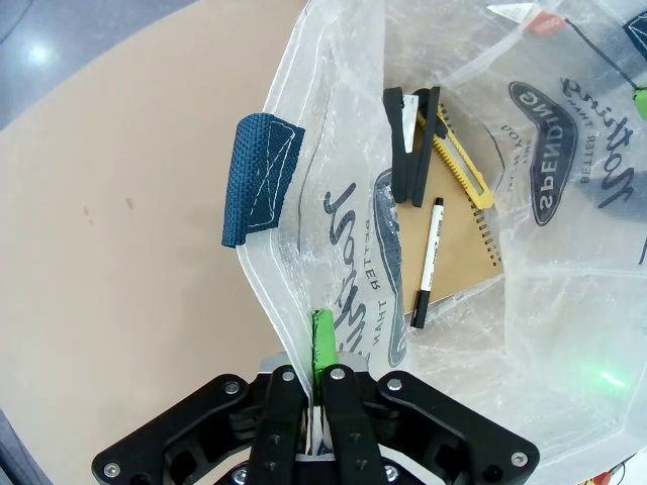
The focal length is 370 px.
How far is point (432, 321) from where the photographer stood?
36.9 cm

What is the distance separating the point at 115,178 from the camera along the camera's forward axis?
0.348 meters

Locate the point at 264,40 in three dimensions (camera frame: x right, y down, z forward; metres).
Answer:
(-0.064, -0.224, 0.352)

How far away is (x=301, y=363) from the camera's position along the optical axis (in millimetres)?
113

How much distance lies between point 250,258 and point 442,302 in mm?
320

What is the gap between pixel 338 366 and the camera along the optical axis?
11.3 cm

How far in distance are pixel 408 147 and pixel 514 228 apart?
127 millimetres

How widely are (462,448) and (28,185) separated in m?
0.486

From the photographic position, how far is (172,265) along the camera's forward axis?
360 millimetres

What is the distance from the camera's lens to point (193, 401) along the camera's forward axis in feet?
0.306

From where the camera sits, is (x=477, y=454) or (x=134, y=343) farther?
(x=134, y=343)

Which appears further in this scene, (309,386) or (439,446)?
(309,386)

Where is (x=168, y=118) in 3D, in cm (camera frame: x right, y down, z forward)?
(-16.4, -13.6, 34.9)

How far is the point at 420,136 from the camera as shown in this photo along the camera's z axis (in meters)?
0.326

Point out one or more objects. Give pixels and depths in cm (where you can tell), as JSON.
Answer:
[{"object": "pen", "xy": [427, 265], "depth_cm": 35.8}, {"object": "black stapler", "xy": [398, 152]}, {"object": "flat brown pack", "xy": [460, 244], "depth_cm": 37.2}]

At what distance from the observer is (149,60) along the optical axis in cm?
34.2

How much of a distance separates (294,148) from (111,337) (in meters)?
0.360

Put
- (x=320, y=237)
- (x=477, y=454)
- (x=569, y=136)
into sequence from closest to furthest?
1. (x=477, y=454)
2. (x=320, y=237)
3. (x=569, y=136)
